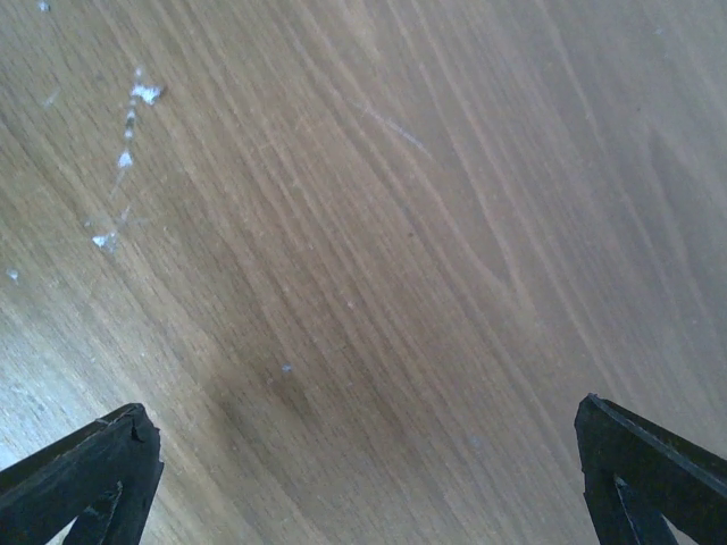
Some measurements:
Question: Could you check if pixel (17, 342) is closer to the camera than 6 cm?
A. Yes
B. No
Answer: B. No

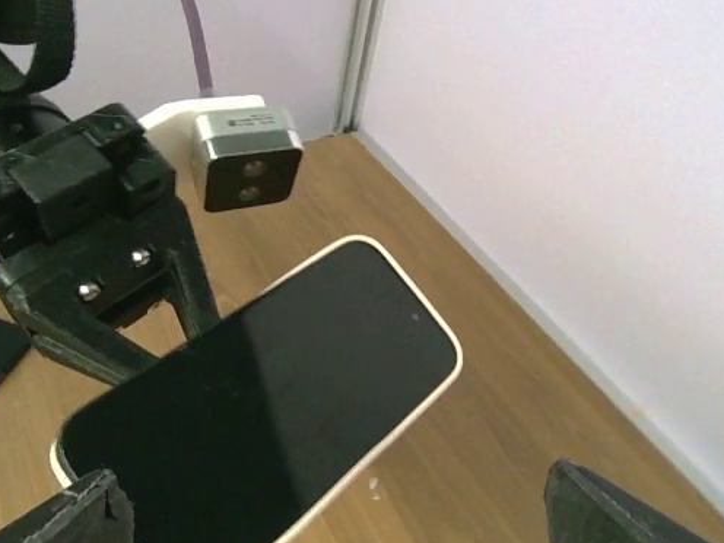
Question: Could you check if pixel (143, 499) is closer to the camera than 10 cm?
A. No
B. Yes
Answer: A. No

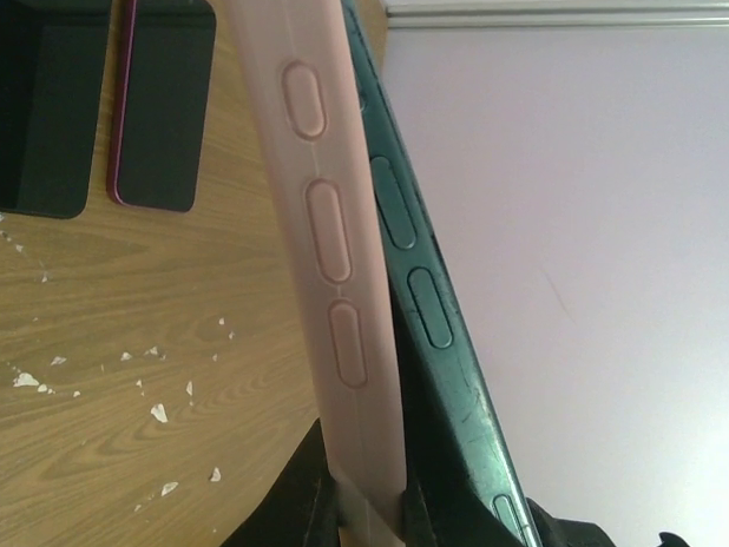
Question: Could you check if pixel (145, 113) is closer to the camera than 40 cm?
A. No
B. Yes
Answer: B. Yes

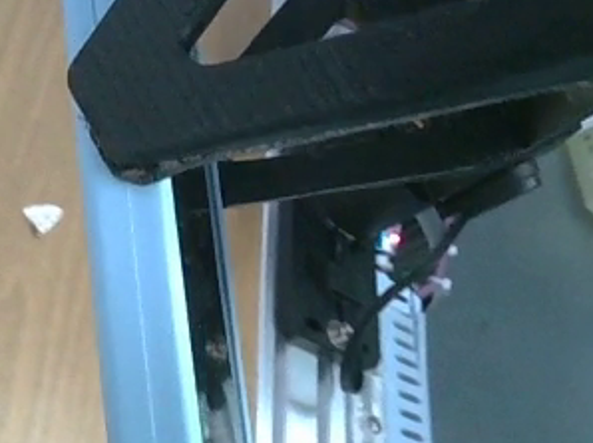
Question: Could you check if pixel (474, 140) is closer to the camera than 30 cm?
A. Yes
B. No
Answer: A. Yes

